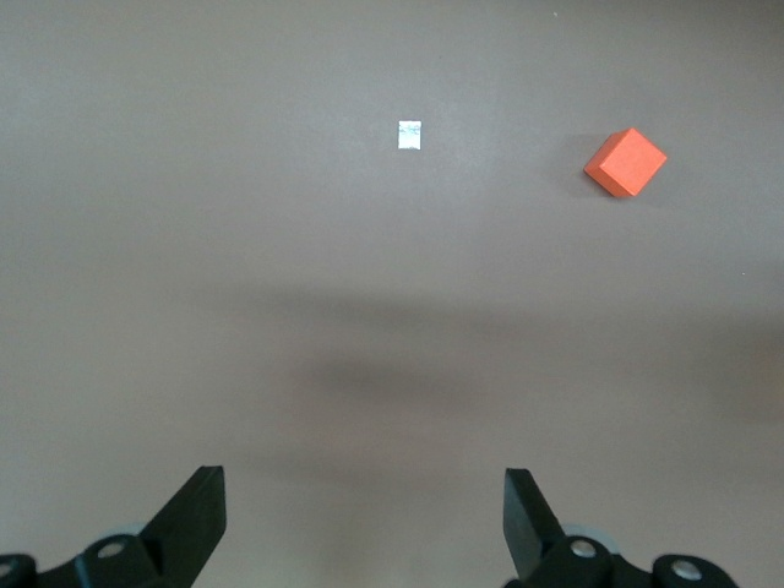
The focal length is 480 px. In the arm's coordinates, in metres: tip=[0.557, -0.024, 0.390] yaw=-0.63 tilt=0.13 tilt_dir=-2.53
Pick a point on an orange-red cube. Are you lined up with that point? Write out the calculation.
Orange-red cube: pixel (627, 159)
Where the gripper would land: (401, 280)
Offset right in the picture ≈ 0.229 m
Offset up in the picture ≈ 0.127 m
Picture right, in the arm's axes = (cos(yaw), sin(yaw)) = (cos(-0.63), sin(-0.63)) = (0.808, -0.589)
Picture up, in the arm's axes = (-sin(yaw), cos(yaw)) = (0.589, 0.808)
Move = offset right * picture right + offset up * picture up = 0.229 * (0.808, -0.589) + 0.127 * (0.589, 0.808) = (0.260, -0.032) m
Goal = tip + move = (0.557, -0.024) + (0.260, -0.032) = (0.817, -0.056) m
Length of the move = sqrt(0.260^2 + (-0.032)^2) = 0.262 m
Lined up (within 0.02 m)? 0.262 >= 0.02, so no
